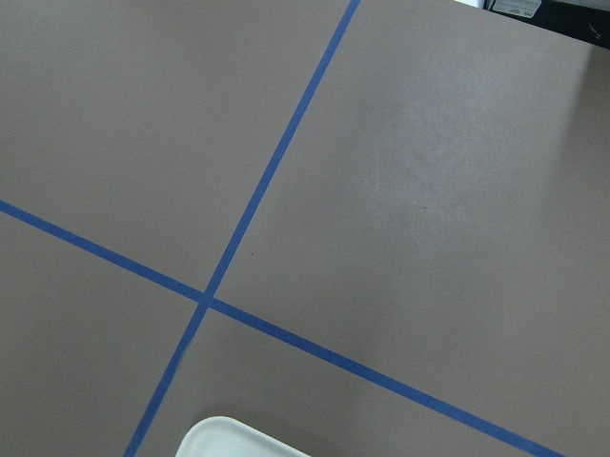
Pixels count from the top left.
Q1. Give me the depth of the spot at pixel (x=335, y=382). I need it in cm. Round it. Use a full sentence.
A1. Relative to the camera, the spot at pixel (x=335, y=382) sits at a depth of 39 cm.

Q2. Okay, the spot at pixel (x=351, y=68) versus the spot at pixel (x=566, y=273): which one's closer to the camera? Use a full sentence.
A2. Of the spot at pixel (x=351, y=68) and the spot at pixel (x=566, y=273), the one in front from the camera's view is the spot at pixel (x=566, y=273).

Q3. What depth would a depth sensor at the camera report for the spot at pixel (x=537, y=253) in cm? Round it. Use a full sentence.
A3. The spot at pixel (x=537, y=253) appears at a camera distance of 41 cm.

Q4. depth of the spot at pixel (x=131, y=268)
I need it in cm. Round it. Use a full sentence.
A4. In camera coordinates, the spot at pixel (x=131, y=268) has a depth of 43 cm.

